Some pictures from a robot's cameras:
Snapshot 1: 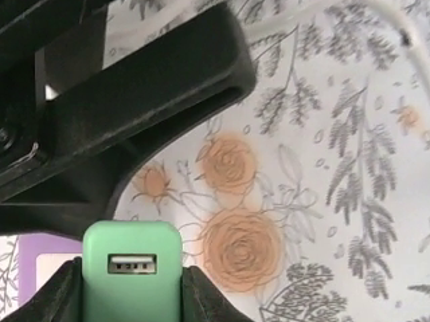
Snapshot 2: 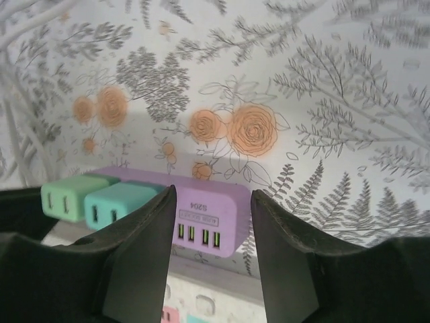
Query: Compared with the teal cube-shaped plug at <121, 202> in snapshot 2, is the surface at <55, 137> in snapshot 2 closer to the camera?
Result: Nope.
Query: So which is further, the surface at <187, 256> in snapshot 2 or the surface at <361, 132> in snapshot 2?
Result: Depth comparison of the surface at <187, 256> in snapshot 2 and the surface at <361, 132> in snapshot 2: the farther is the surface at <187, 256> in snapshot 2.
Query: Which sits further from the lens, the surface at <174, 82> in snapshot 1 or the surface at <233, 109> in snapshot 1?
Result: Comparing how far the surface at <233, 109> in snapshot 1 and the surface at <174, 82> in snapshot 1 are from the camera, the farther is the surface at <233, 109> in snapshot 1.
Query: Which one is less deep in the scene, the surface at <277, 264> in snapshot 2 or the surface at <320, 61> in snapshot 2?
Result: Between the surface at <277, 264> in snapshot 2 and the surface at <320, 61> in snapshot 2, the one that comes first in depth is the surface at <277, 264> in snapshot 2.
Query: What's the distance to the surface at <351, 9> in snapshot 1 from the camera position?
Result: Along the camera's viewing axis, the surface at <351, 9> in snapshot 1 is 29.2 cm out.
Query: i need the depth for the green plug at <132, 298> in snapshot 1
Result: The distance between the lens and the green plug at <132, 298> in snapshot 1 is 12.9 cm.
